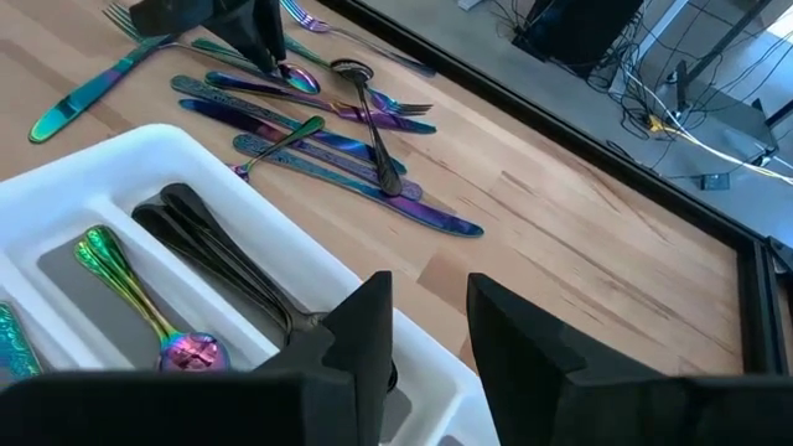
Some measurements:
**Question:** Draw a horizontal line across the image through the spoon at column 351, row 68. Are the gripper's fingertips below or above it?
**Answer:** Below

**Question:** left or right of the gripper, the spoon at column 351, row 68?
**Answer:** Left

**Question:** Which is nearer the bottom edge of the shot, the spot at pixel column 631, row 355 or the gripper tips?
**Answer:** The spot at pixel column 631, row 355

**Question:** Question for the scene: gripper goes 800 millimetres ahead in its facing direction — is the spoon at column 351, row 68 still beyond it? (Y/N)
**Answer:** N

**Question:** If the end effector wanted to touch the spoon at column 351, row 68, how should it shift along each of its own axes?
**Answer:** 58 millimetres left, 56 millimetres up, 371 millimetres forward

